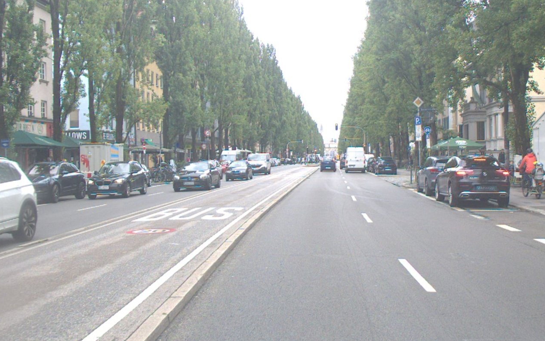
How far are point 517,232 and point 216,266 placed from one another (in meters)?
7.61

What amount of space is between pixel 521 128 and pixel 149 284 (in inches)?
1136

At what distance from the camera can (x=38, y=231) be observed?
14.6 meters

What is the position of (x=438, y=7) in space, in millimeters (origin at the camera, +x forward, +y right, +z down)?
(32677, 7920, -7429)

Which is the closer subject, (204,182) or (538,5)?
(538,5)

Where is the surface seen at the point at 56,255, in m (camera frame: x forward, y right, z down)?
(10.84, -3.30, 1.23)

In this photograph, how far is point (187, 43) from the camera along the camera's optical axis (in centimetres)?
7352

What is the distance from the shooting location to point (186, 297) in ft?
24.2

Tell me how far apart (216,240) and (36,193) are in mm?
4608

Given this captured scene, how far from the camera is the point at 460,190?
70.8 feet

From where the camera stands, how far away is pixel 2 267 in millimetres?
9752

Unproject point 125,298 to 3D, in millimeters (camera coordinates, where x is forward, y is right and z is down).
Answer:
(7290, -1520, 1261)

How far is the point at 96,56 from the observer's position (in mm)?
45617

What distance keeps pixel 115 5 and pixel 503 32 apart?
31.6 meters

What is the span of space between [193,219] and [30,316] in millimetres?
9802

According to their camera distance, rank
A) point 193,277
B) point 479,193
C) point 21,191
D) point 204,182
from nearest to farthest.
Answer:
point 193,277, point 21,191, point 479,193, point 204,182

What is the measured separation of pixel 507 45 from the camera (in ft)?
87.8

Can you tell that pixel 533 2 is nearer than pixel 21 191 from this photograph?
No

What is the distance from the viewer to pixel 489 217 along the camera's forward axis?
1776 centimetres

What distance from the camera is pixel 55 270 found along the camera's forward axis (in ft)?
30.1

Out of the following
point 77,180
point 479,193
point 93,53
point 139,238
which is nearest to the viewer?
point 139,238

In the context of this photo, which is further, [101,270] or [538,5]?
[538,5]

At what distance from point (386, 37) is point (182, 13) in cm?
2361
